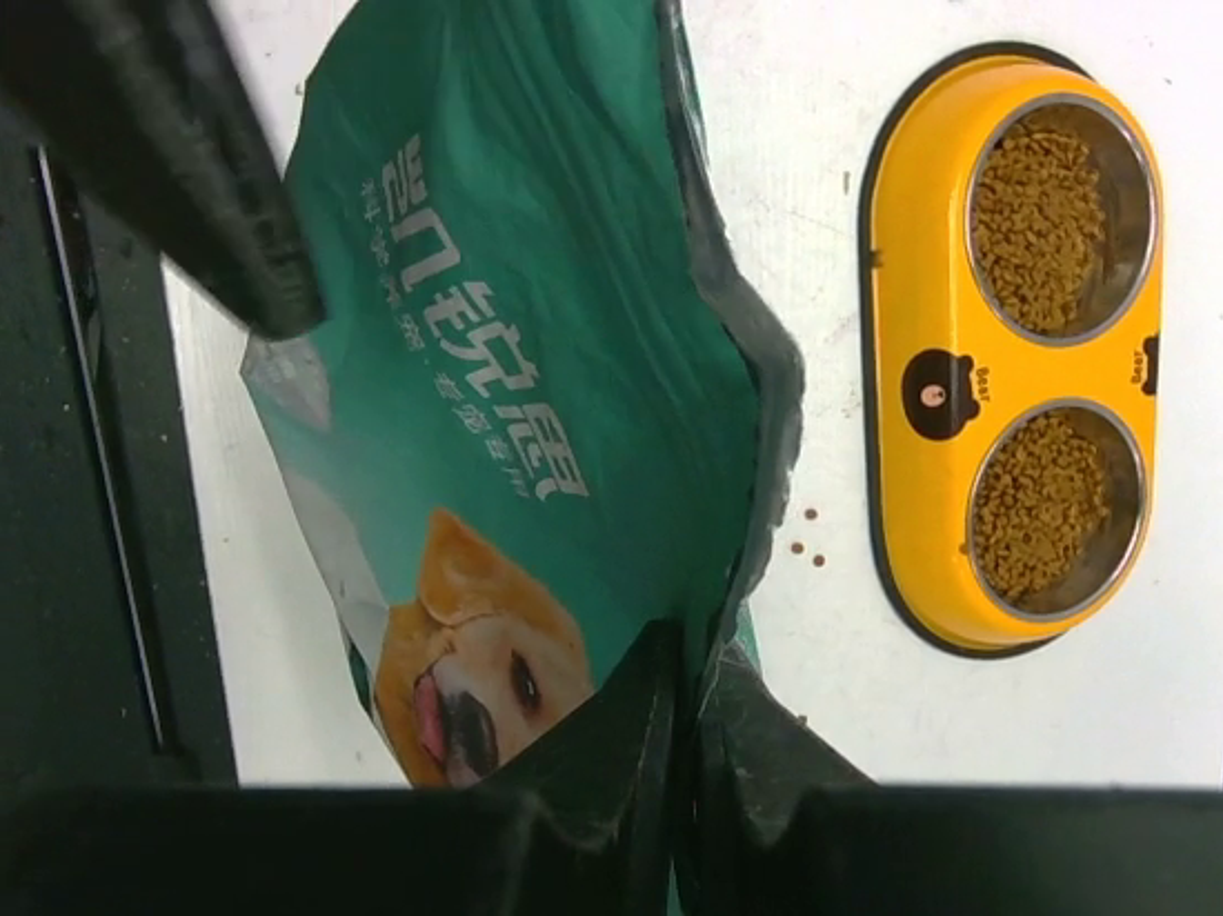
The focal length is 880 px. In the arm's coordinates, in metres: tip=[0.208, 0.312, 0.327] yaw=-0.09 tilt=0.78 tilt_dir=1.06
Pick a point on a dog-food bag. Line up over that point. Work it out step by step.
Dog-food bag: at (534, 423)
Where the gripper would land: (461, 465)
Error right in the image ≈ -0.022 m, ignoring height (the point only appears right of the landing spot because of the viewpoint)
Error up in the image ≈ 0.037 m
Image right, in the arm's axes = (cos(yaw), sin(yaw)) = (cos(-0.09), sin(-0.09)) = (0.996, -0.090)
Image up, in the arm's axes = (-sin(yaw), cos(yaw)) = (0.090, 0.996)
Move = error right × image right + error up × image up = -0.022 × (0.996, -0.090) + 0.037 × (0.090, 0.996) = (-0.019, 0.039) m
Target = tip + move = (0.208, 0.312) + (-0.019, 0.039) = (0.189, 0.351) m
Distance to move = √((-0.019)² + 0.039²) = 0.043 m
Lined up before the move (within 0.02 m)? 0.043 ≥ 0.02, so no
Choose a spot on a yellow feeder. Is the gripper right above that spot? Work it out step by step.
Yellow feeder: at (959, 376)
Where the gripper would land: (461, 465)
Error right in the image ≈ 0.268 m
Error up in the image ≈ 0.045 m
Image right, in the arm's axes = (cos(yaw), sin(yaw)) = (cos(-0.09), sin(-0.09)) = (0.996, -0.090)
Image up, in the arm's axes = (-sin(yaw), cos(yaw)) = (0.090, 0.996)
Move = error right × image right + error up × image up = 0.268 × (0.996, -0.090) + 0.045 × (0.090, 0.996) = (0.271, 0.021) m
Target = tip + move = (0.208, 0.312) + (0.271, 0.021) = (0.479, 0.333) m
Distance to move = √(0.271² + 0.021²) = 0.272 m
Lined up (within 0.02 m)? 0.272 ≥ 0.02, so no
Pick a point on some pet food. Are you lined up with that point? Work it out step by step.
Pet food: at (1037, 510)
Where the gripper would land: (461, 465)
Error right in the image ≈ 0.329 m
Error up in the image ≈ -0.034 m
Image right, in the arm's axes = (cos(yaw), sin(yaw)) = (cos(-0.09), sin(-0.09)) = (0.996, -0.090)
Image up, in the arm's axes = (-sin(yaw), cos(yaw)) = (0.090, 0.996)
Move = error right × image right + error up × image up = 0.329 × (0.996, -0.090) + (-0.034) × (0.090, 0.996) = (0.325, -0.063) m
Target = tip + move = (0.208, 0.312) + (0.325, -0.063) = (0.533, 0.249) m
Distance to move = √(0.325² + (-0.063)²) = 0.331 m
Lined up (within 0.02 m)? 0.331 ≥ 0.02, so no
